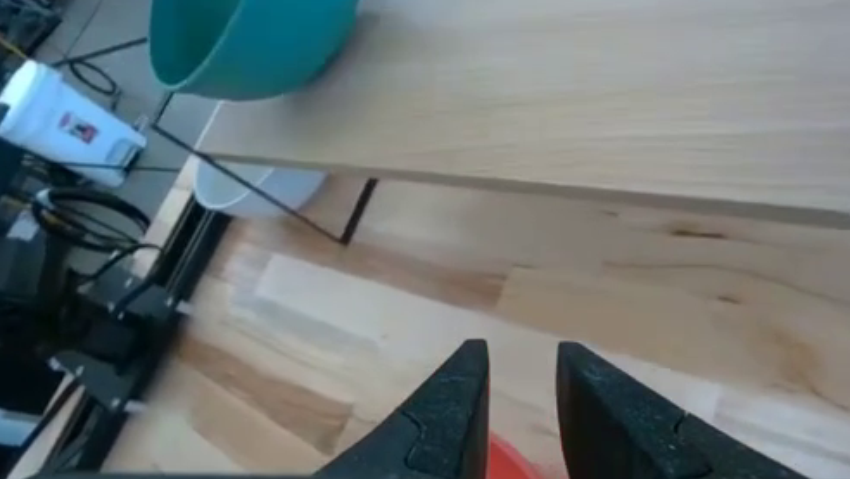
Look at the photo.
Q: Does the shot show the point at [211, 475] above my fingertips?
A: No.
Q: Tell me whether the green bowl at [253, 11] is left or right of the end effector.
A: Left, judging by the image.
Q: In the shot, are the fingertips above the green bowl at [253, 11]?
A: No.
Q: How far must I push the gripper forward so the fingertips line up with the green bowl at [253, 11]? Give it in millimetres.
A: That'd be 193 mm.
